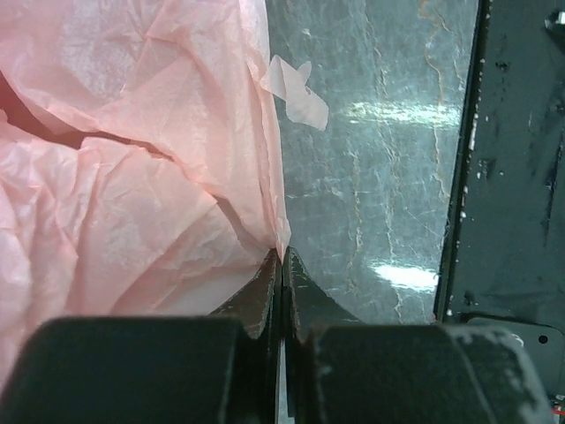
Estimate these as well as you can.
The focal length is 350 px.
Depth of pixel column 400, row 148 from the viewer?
26.4 cm, roughly.

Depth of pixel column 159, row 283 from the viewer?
18.7 cm, roughly.

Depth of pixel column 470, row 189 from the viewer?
25.9 cm, roughly.

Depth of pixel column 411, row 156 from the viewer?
26.4 cm, roughly.

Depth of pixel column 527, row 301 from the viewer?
25.5 cm, roughly.

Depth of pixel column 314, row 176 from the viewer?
27.4 cm, roughly.

